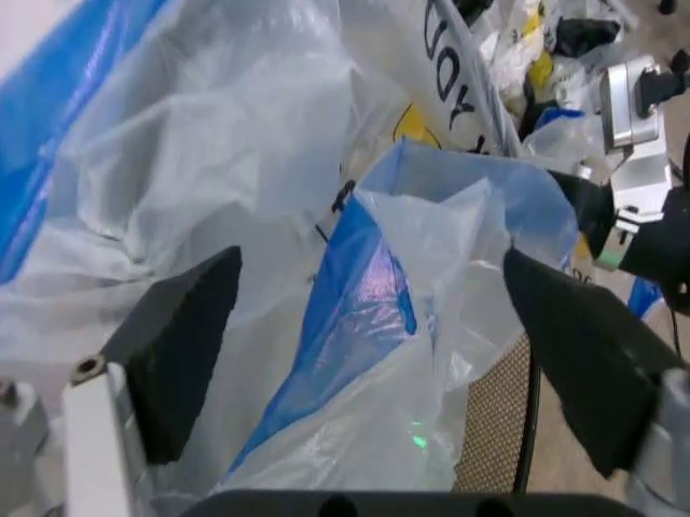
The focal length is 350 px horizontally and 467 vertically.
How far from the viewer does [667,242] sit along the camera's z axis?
8.99 inches

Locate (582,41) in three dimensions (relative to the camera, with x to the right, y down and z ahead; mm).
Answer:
(665, -452, 966)

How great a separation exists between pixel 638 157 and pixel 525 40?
0.747 m

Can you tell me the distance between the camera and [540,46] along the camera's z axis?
862mm

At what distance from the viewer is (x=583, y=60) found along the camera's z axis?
954mm

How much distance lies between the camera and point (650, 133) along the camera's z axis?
0.229m

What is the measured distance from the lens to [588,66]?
94.8 cm

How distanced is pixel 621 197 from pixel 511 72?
74.7 centimetres

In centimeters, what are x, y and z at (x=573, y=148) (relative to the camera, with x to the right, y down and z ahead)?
(48.9, -17.6, 74.1)

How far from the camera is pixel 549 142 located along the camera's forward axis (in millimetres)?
768

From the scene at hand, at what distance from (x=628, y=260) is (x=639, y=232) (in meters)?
0.017

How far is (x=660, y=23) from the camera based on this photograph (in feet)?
5.105

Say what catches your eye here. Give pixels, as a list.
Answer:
- garbage bag (367, 311)

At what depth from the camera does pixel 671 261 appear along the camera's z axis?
230 mm
